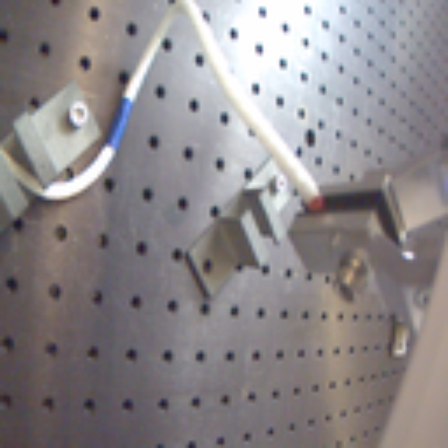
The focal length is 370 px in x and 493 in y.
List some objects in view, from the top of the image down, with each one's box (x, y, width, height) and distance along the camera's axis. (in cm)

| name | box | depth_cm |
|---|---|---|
| gray metal bracket | [0, 84, 102, 147] | 17.5 |
| gray metal bracket | [189, 161, 101, 137] | 23.1 |

